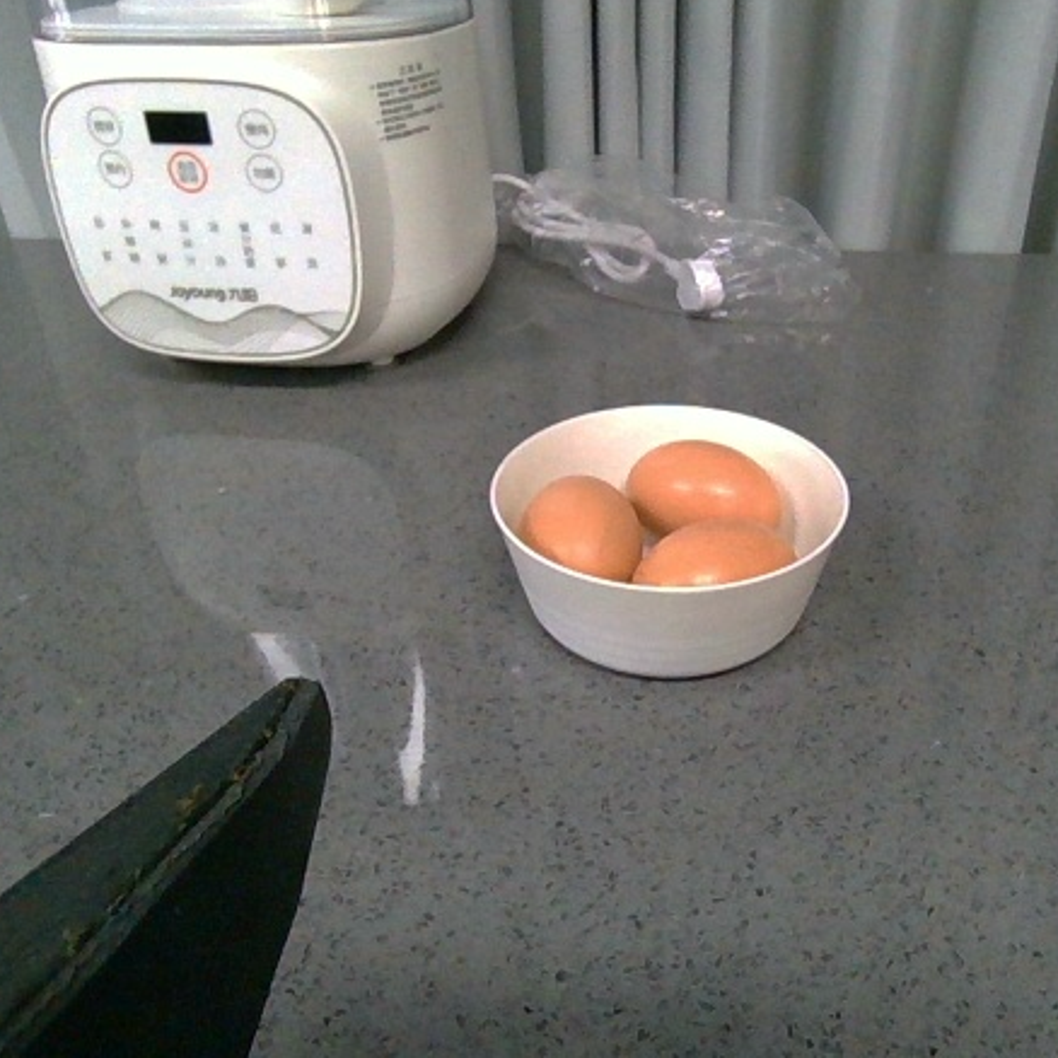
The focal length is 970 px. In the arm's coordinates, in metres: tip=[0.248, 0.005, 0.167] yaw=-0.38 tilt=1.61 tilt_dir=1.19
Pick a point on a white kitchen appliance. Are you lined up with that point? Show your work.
White kitchen appliance: at (264, 134)
Going straight down, the gripper lands: below the image
Gap right in the image ~ -0.168 m
Gap up in the image ~ 0.371 m
Image right, in the arm's axes = (cos(yaw), sin(yaw)) = (cos(-0.38), sin(-0.38)) = (0.929, -0.371)
Image up, in the arm's axes = (-sin(yaw), cos(yaw)) = (0.371, 0.929)
Move = gap right * image right + gap up * image up = -0.168 * (0.929, -0.371) + 0.371 * (0.371, 0.929) = (-0.018, 0.407) m
Target = tip + move = (0.248, 0.005) + (-0.018, 0.407) = (0.230, 0.412) m
Length of the move = sqrt((-0.018)**2 + 0.407**2) = 0.407 m
Lined up (within 0.02 m)? 0.407 >= 0.02, so no
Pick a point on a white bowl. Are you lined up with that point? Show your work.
White bowl: at (665, 634)
Going straight down, the gripper lands: below the image
Gap right in the image ~ 0.001 m
Gap up in the image ~ 0.157 m
Image right, in the arm's axes = (cos(yaw), sin(yaw)) = (cos(-0.38), sin(-0.38)) = (0.929, -0.371)
Image up, in the arm's axes = (-sin(yaw), cos(yaw)) = (0.371, 0.929)
Move = gap right * image right + gap up * image up = 0.001 * (0.929, -0.371) + 0.157 * (0.371, 0.929) = (0.059, 0.145) m
Target = tip + move = (0.248, 0.005) + (0.059, 0.145) = (0.307, 0.150) m
Length of the move = sqrt(0.059**2 + 0.145**2) = 0.157 m
Lined up (within 0.02 m)? 0.157 >= 0.02, so no
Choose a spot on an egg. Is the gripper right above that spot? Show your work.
Egg: at (580, 525)
Going straight down, the gripper lands: below the image
Gap right in the image ~ -0.025 m
Gap up in the image ~ 0.194 m
Image right, in the arm's axes = (cos(yaw), sin(yaw)) = (cos(-0.38), sin(-0.38)) = (0.929, -0.371)
Image up, in the arm's axes = (-sin(yaw), cos(yaw)) = (0.371, 0.929)
Move = gap right * image right + gap up * image up = -0.025 * (0.929, -0.371) + 0.194 * (0.371, 0.929) = (0.049, 0.190) m
Target = tip + move = (0.248, 0.005) + (0.049, 0.190) = (0.297, 0.195) m
Length of the move = sqrt(0.049**2 + 0.190**2) = 0.196 m
Lined up (within 0.02 m)? 0.196 >= 0.02, so no
